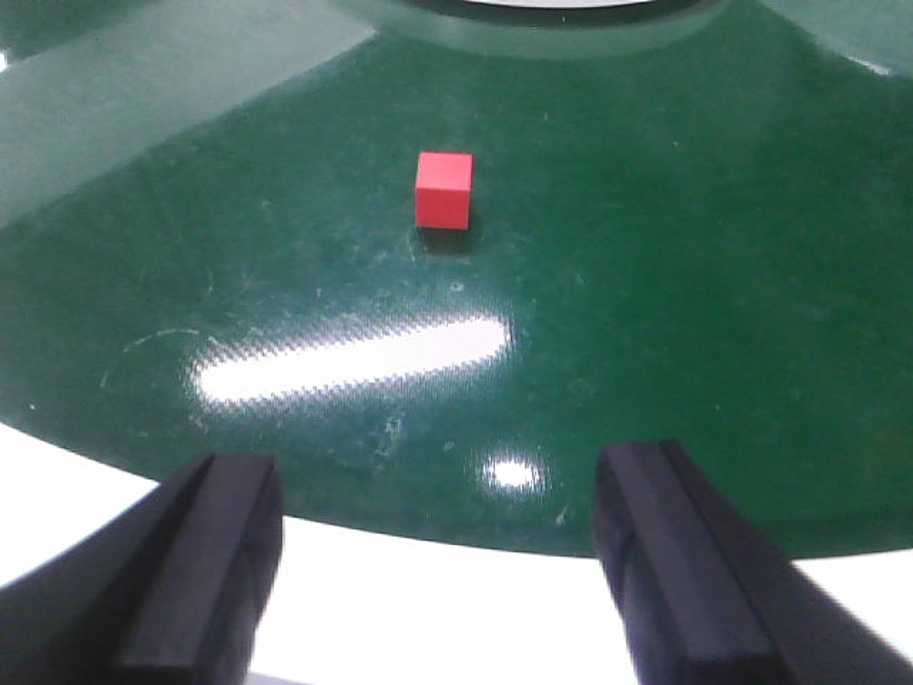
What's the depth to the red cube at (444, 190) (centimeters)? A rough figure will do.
The red cube at (444, 190) sits about 44cm away.
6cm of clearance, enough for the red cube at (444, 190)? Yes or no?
Yes
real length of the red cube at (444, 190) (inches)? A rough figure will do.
Roughly 2in at its longest.
